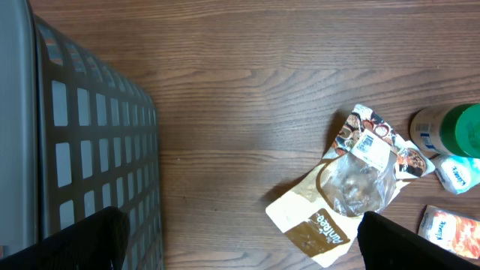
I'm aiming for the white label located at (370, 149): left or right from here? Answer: right
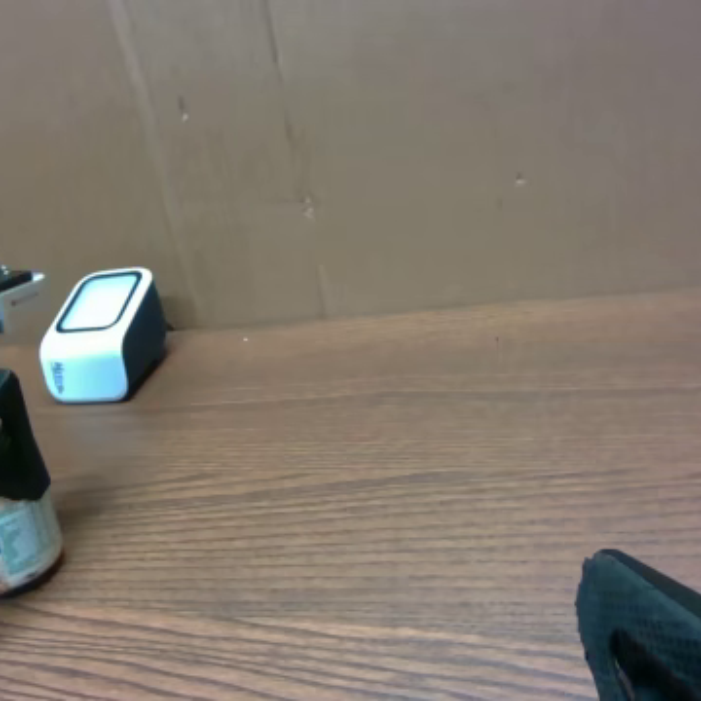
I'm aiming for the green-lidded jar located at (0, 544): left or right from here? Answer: left
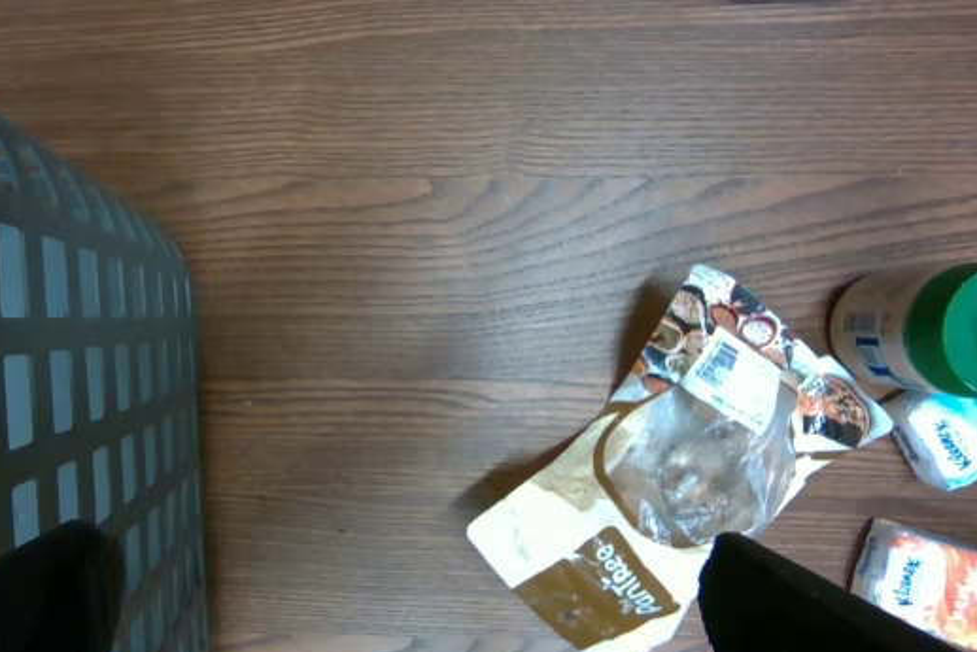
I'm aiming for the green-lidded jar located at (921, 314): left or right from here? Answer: right
